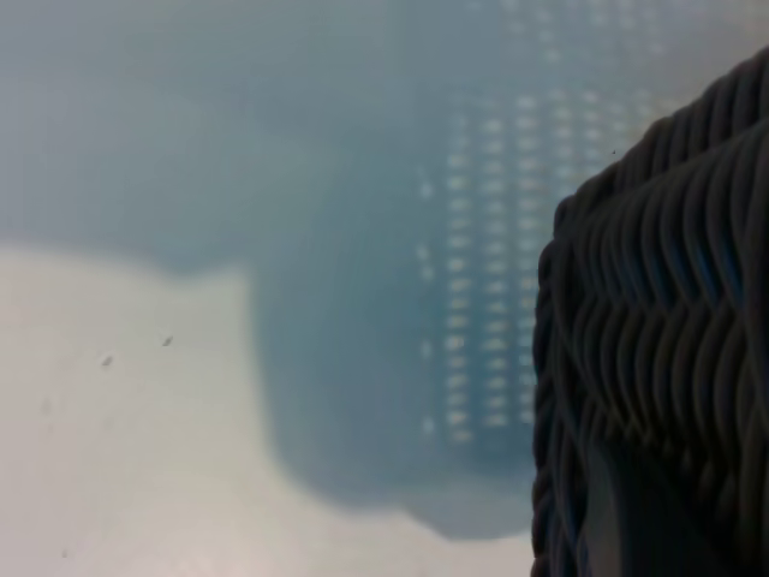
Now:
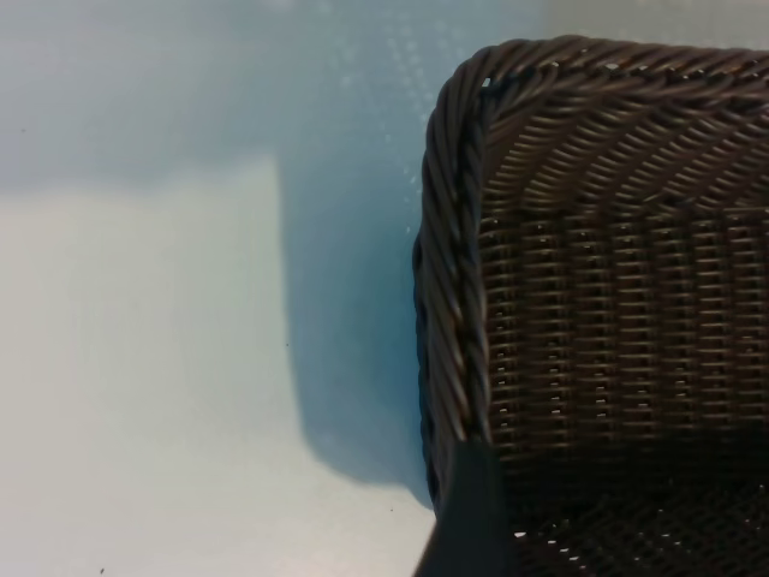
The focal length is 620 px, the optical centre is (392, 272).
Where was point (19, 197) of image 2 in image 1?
out of view
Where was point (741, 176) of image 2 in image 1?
out of view
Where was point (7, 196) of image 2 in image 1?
out of view
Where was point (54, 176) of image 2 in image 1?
out of view
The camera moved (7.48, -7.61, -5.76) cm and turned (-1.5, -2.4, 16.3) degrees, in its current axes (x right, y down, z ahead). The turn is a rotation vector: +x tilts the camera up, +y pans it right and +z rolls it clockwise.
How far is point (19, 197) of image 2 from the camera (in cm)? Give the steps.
Same point in image 1: out of view, so can't triangulate
Depth by eye ≈ 19.0 cm
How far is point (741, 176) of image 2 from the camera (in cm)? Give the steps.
Same point in image 1: out of view, so can't triangulate
Depth by eye ≈ 22.1 cm
